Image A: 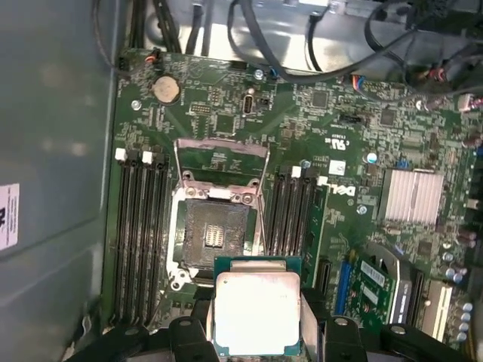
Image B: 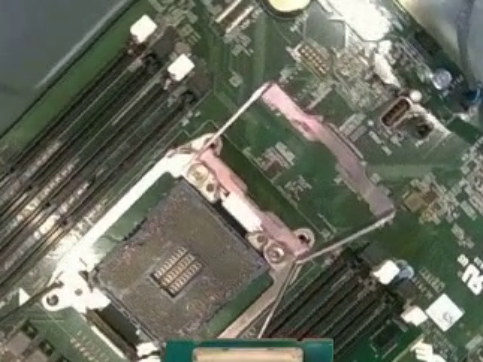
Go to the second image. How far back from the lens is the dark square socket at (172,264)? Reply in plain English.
It's roughly 25.0 cm from the lens.
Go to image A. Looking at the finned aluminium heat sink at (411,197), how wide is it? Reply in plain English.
Maybe 4.7 cm.
